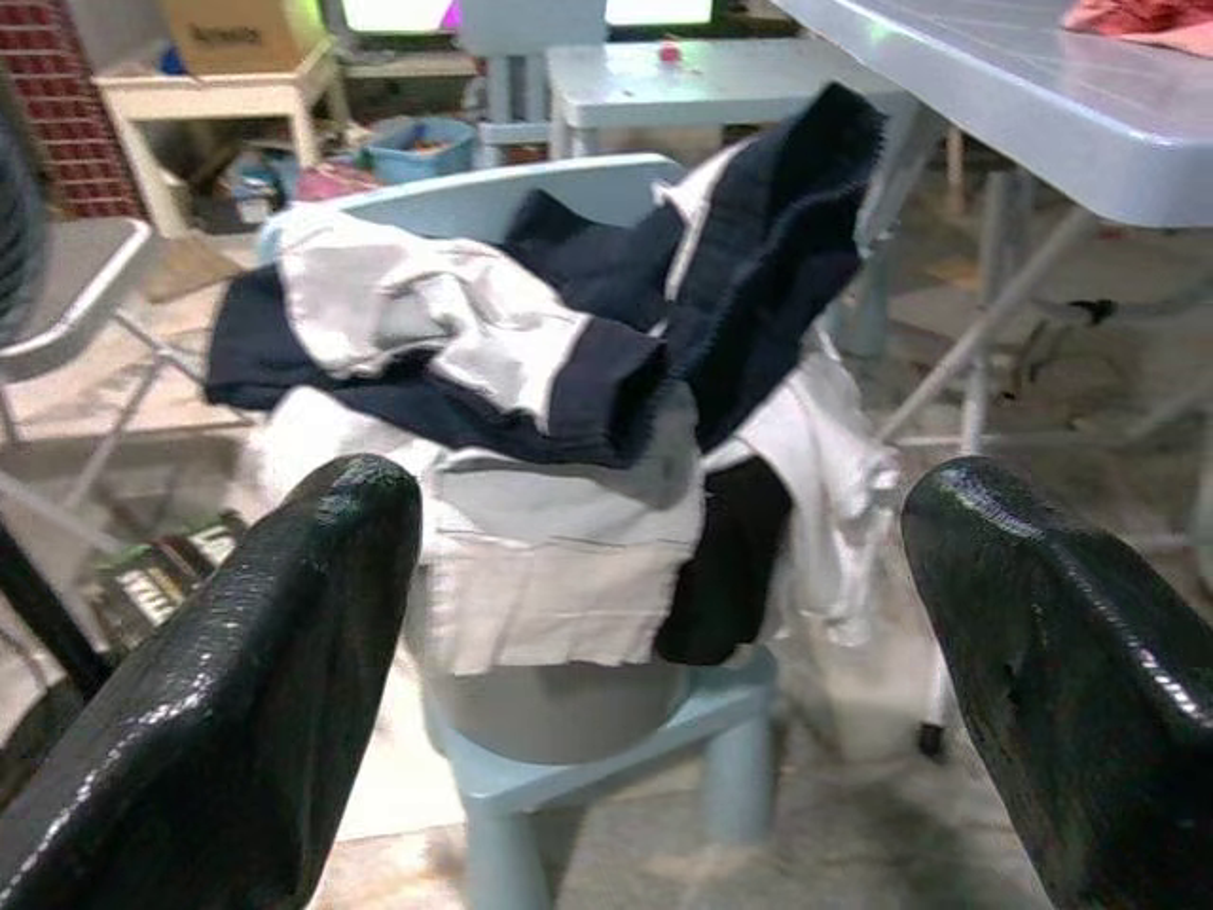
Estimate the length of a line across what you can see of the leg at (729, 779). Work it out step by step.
Physical size ≈ 6.8 cm
Edge pixels: (706, 779), (772, 779)
Apparent size = 772 - 706 = 66 px
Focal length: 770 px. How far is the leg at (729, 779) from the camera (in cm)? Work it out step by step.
Depth = focal length · physical size / apparent size = 770 · 6.8 / 66 = 79.3 cm
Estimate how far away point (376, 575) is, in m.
0.084
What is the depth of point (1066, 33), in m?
0.615
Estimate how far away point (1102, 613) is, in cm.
6.5
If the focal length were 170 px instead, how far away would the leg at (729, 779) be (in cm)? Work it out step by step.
Depth = focal length · physical size / apparent size = 170 · 6.8 / 66 = 17.5 cm
